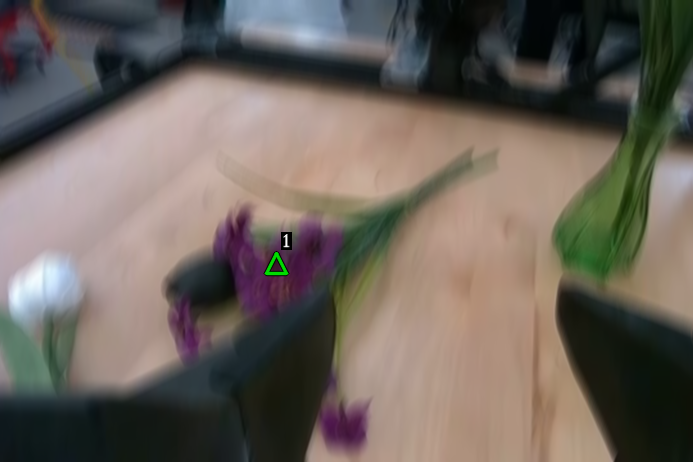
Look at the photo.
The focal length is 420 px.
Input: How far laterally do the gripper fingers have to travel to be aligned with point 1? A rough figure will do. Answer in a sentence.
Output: Centering the tool tip on point 1 calls for a sideways translation of 9cm left.
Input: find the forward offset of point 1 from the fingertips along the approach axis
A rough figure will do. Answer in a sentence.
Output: Looking down the gripper's axis, the fingertips are behind point 1 by 12cm.
